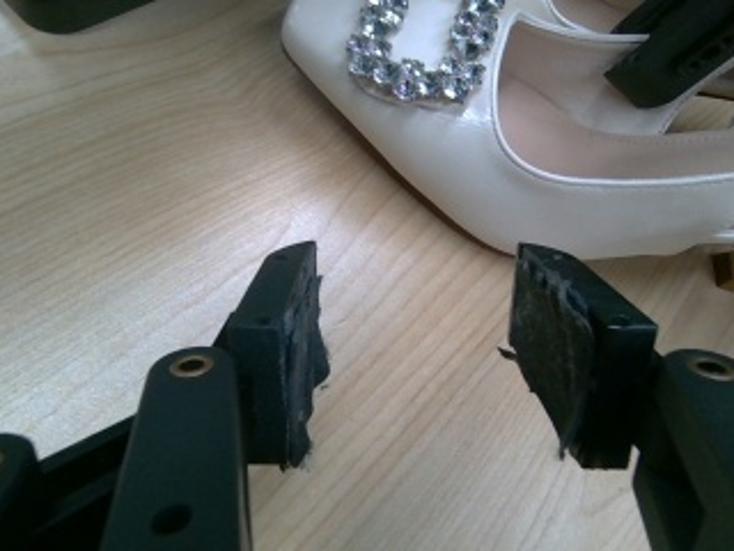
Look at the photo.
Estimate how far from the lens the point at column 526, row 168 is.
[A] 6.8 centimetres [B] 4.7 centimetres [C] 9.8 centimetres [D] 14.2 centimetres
[D] 14.2 centimetres
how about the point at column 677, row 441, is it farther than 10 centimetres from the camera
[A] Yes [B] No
[B] No
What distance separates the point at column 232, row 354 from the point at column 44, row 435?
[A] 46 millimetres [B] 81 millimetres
[B] 81 millimetres
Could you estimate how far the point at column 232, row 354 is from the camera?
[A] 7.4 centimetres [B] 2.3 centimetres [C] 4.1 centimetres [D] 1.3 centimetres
[A] 7.4 centimetres
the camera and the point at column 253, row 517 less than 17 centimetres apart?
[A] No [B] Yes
[B] Yes
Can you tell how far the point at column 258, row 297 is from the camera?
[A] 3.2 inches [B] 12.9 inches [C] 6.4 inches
[A] 3.2 inches
